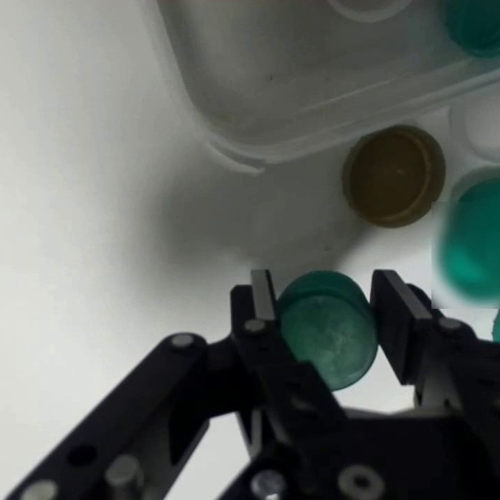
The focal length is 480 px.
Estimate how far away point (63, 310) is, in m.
0.193
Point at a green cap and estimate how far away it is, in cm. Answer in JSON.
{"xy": [495, 20], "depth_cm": 17.5}
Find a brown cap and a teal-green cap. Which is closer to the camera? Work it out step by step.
Brown cap: pixel (393, 176), depth: about 19.3 cm
Teal-green cap: pixel (330, 339), depth: about 15.5 cm
Comparison: 15.5 < 19.3
Closer to the camera: teal-green cap
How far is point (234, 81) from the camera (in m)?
0.179
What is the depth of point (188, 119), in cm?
18.0
